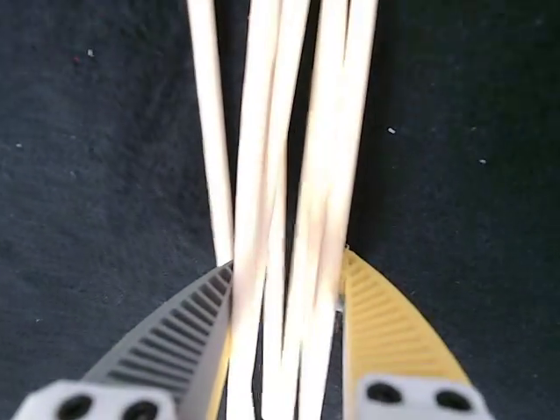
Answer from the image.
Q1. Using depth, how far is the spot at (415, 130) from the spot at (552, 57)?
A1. about 0.04 metres

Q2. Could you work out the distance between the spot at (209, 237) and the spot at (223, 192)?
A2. about 0.02 metres

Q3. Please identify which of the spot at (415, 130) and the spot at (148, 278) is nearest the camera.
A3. the spot at (415, 130)

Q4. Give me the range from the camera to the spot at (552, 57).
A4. about 0.10 metres

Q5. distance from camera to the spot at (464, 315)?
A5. about 0.13 metres

